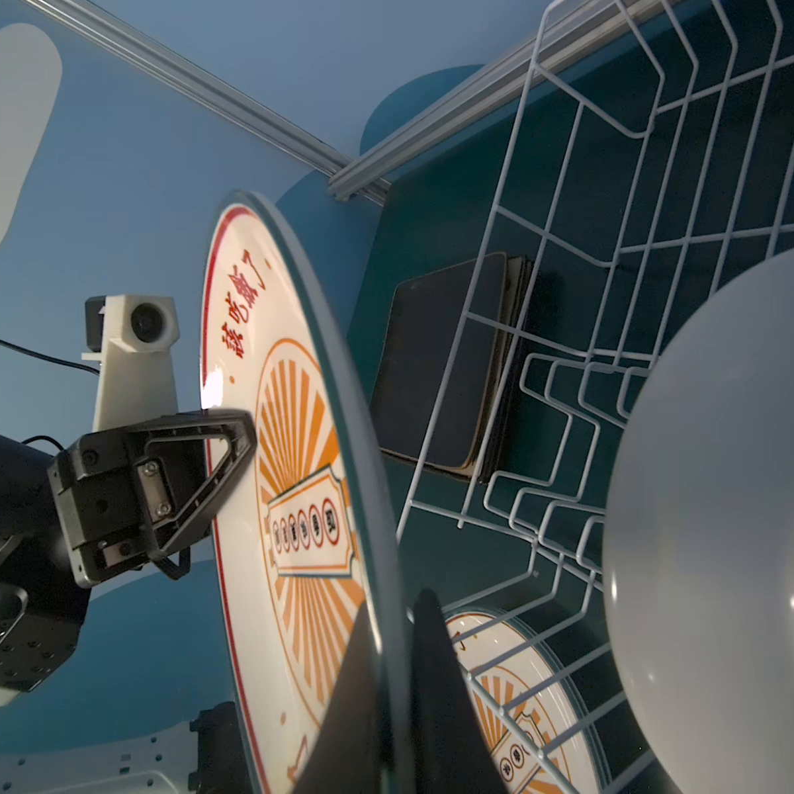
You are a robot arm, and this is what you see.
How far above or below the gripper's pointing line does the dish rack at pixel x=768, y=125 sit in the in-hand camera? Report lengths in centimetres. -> Up 9.2 cm.
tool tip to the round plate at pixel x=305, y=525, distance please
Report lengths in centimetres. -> Approximately 6.8 cm.
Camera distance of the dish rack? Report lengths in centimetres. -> Approximately 28.4 cm.
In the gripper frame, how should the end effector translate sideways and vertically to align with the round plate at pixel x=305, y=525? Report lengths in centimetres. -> Left 2.9 cm; down 2.7 cm.
